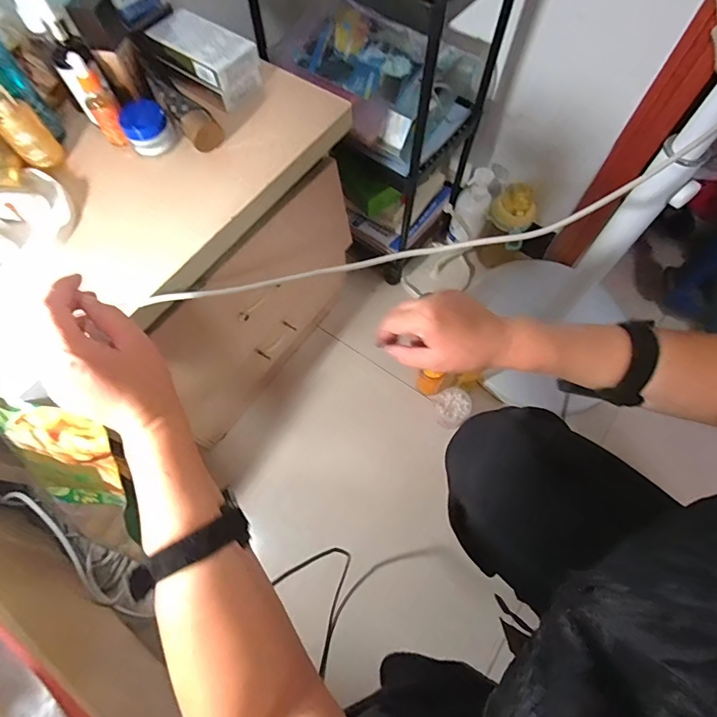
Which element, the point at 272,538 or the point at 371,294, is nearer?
the point at 272,538

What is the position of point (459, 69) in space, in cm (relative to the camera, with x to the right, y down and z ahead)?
(16.9, -48.6, 71.5)

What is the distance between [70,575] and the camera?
25.91 inches

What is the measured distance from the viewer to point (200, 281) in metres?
0.512

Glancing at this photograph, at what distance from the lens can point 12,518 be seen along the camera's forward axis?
2.188ft

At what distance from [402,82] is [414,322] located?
1.298ft

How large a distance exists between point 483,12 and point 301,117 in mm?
357

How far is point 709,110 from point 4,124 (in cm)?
69.5

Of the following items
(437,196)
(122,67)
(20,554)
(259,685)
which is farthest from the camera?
(437,196)

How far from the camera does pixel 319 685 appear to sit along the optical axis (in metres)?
0.291

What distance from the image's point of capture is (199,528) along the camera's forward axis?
1.018 feet

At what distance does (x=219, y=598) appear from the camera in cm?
28.8

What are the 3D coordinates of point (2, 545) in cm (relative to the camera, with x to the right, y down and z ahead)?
(-49.8, 26.0, 61.3)

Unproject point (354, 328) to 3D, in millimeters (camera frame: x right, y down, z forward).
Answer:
(-9, -63, 911)

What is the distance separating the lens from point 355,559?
0.737m

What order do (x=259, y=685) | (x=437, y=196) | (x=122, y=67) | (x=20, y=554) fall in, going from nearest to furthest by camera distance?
(x=259, y=685) → (x=122, y=67) → (x=20, y=554) → (x=437, y=196)

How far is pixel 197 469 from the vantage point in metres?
0.333

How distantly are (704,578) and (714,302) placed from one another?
30.70 inches

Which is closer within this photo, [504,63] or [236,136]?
[236,136]

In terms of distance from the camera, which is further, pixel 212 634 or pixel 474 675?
pixel 474 675

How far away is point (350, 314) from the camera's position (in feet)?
3.031

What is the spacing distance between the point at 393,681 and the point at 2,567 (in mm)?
565

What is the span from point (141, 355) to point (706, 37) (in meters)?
0.677
